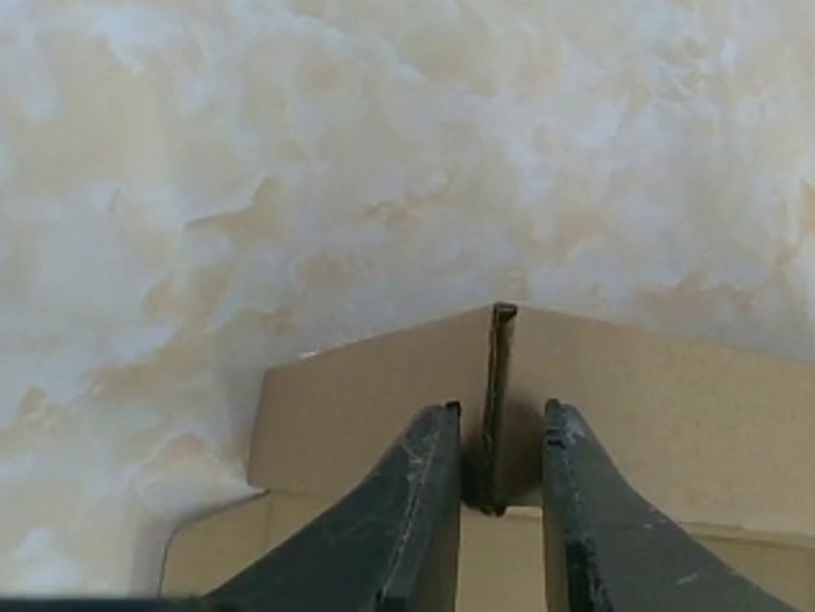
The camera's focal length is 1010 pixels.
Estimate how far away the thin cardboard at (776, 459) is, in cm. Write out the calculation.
Physical size ≈ 3.0 cm
Edges: (770, 535), (786, 361)
Size in the image = √((786 - 770)² + (535 - 361)²) = 175 px
Distance from the camera = focal length · physical size / size in the image = 1010 · 3.0 / 175 = 17.3 cm
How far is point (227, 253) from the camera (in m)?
0.26
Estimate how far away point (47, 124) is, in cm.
24.3
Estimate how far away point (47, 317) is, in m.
0.24
